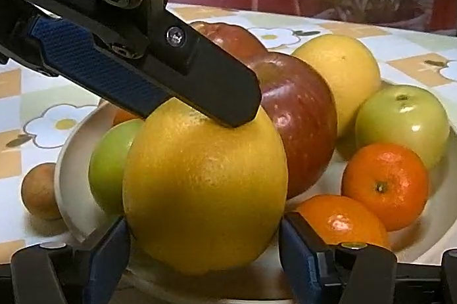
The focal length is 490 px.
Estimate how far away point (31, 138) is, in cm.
29.4
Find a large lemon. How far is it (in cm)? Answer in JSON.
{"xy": [206, 186], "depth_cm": 12.4}
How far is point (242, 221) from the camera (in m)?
0.13
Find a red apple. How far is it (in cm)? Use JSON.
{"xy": [298, 103], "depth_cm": 18.8}
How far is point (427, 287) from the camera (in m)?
0.08
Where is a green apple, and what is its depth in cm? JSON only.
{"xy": [404, 115], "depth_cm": 21.0}
